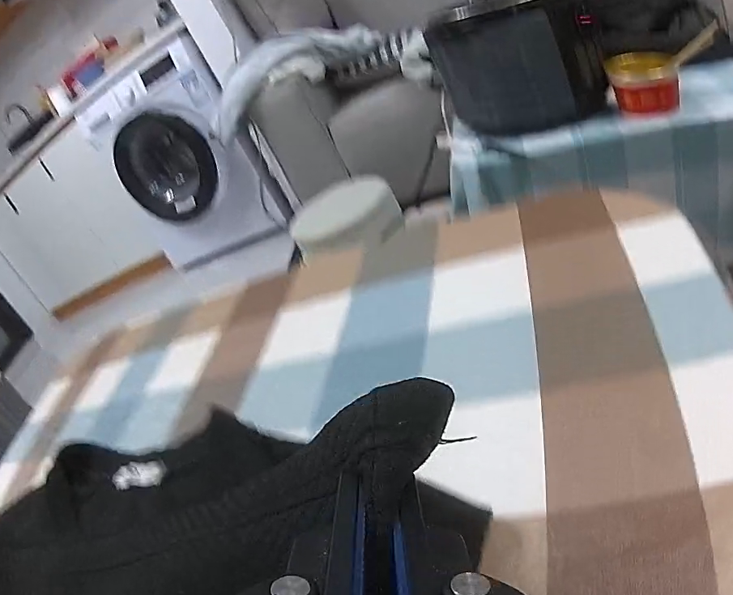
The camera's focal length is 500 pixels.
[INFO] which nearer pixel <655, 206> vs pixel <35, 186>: pixel <655, 206>
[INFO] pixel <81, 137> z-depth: 6.4 feet
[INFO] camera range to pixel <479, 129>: 2.6 feet
